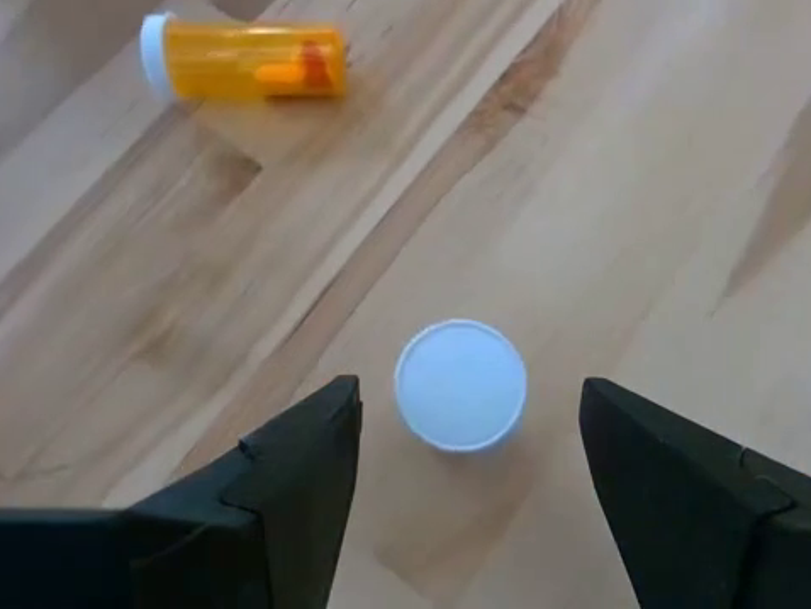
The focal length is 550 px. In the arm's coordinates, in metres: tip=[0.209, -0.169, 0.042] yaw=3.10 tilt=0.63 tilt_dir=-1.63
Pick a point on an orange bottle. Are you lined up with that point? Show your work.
Orange bottle: at (240, 60)
Going straight down, the gripper lands at: (481, 404)
Error right in the picture ≈ -0.073 m
Error up in the picture ≈ 0.117 m
Picture right, in the arm's axes = (cos(yaw), sin(yaw)) = (cos(3.10), sin(3.10)) = (-0.999, 0.042)
Picture up, in the arm's axes = (-sin(yaw), cos(yaw)) = (-0.042, -0.999)
Move = error right · picture right + error up · picture up = -0.073 · (-0.999, 0.042) + 0.117 · (-0.042, -0.999) = (0.068, -0.120) m
Target = tip + move = (0.209, -0.169) + (0.068, -0.120) = (0.277, -0.289) m
Length of the move = √(0.068² + (-0.120)²) = 0.138 m
Lined up (within 0.02 m)? 0.138 ≥ 0.02, so no
